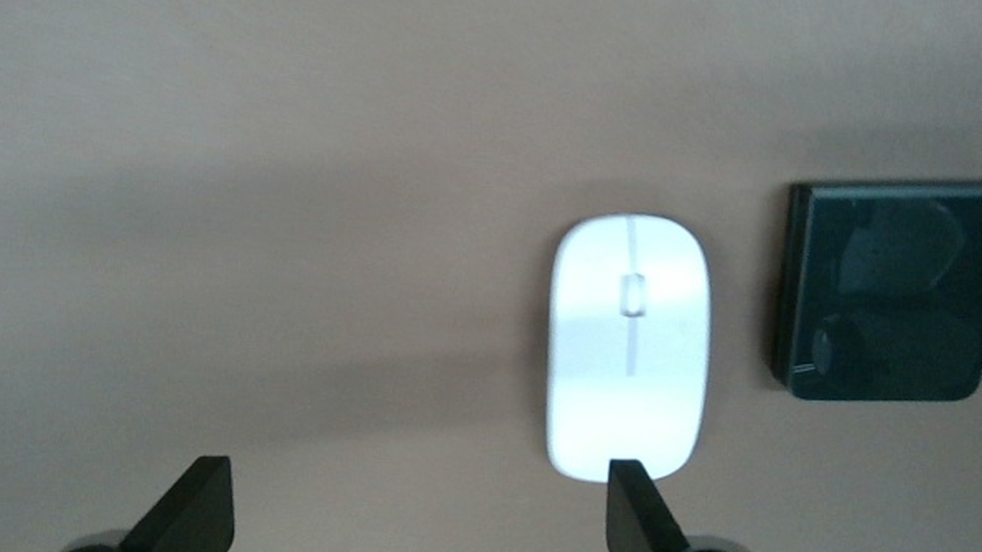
The phone at [883, 289] — depth, in cm?

Depth: 23.4 centimeters.

Do I correct left or right to get aligned with the phone at [883, 289]?

Pretty sure it's right.

Which direction along the image's vertical axis must the gripper shift to point at the phone at [883, 289]?

The answer is up.

